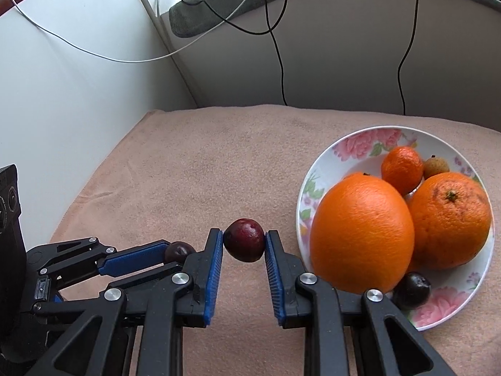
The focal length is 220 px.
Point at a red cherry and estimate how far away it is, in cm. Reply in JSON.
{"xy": [244, 244], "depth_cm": 11.2}
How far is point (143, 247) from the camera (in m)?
0.146
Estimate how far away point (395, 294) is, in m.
0.098
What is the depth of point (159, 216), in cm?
24.9
